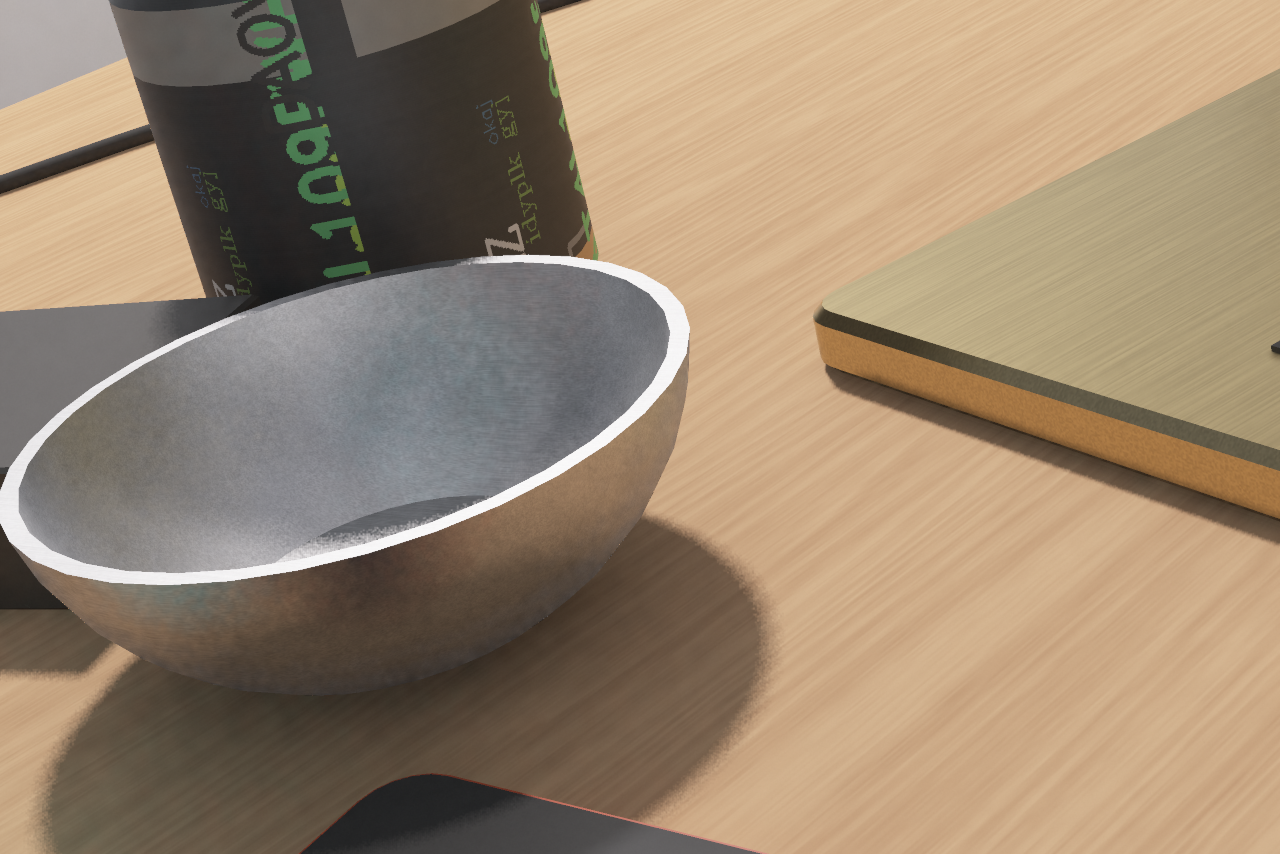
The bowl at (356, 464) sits 37.4 cm from the camera.
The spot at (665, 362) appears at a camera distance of 31.6 cm.
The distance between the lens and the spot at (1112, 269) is 37.3 cm.
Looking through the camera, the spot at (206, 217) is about 41.8 cm away.
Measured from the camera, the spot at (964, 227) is 40.5 cm away.
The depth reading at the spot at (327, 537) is 36.5 cm.
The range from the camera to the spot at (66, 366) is 39.7 cm.
